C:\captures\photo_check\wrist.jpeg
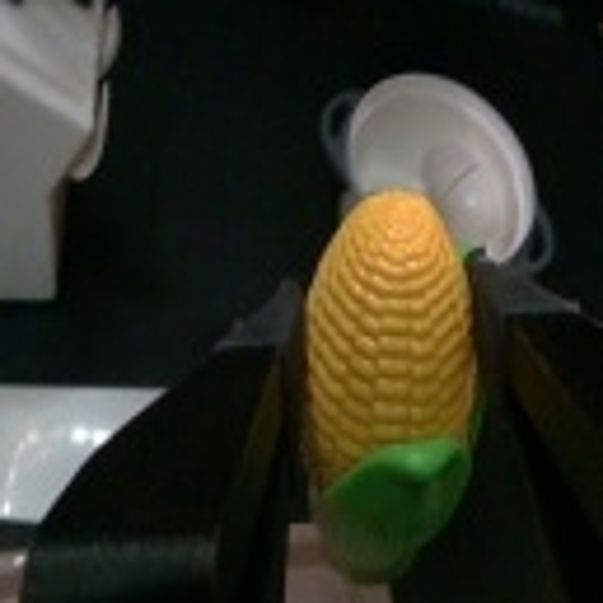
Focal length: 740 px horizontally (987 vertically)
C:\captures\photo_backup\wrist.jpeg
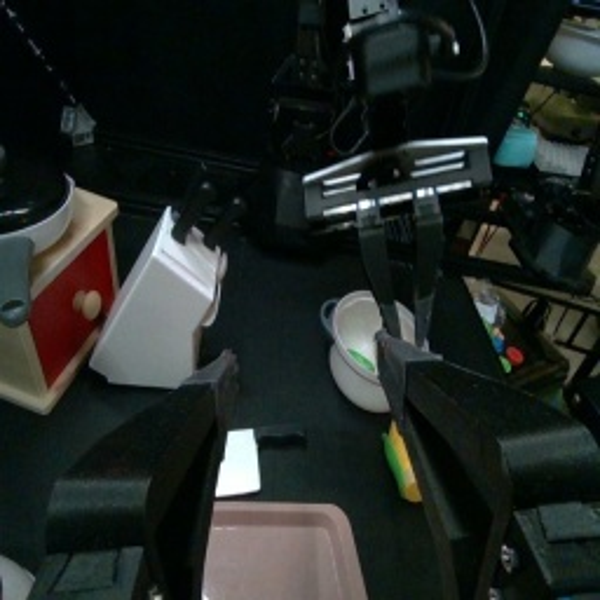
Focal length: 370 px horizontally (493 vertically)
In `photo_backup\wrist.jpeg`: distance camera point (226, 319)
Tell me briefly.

0.524 m.

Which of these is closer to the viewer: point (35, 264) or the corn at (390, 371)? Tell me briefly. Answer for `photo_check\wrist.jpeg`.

Looks like the corn at (390, 371).

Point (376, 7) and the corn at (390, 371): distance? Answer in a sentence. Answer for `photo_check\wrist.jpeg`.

The distance is about 0.529 m.

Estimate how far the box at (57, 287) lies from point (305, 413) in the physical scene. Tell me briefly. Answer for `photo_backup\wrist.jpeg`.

~0.289 m

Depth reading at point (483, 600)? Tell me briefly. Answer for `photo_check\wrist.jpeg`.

Somewhere near 0.411 m.

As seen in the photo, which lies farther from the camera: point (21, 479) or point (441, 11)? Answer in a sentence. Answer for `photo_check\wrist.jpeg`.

That would be point (441, 11).

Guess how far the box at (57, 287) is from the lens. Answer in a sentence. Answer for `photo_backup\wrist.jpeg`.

The depth is 0.366 m.

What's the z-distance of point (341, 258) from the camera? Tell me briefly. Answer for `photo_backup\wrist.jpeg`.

About 0.667 m.

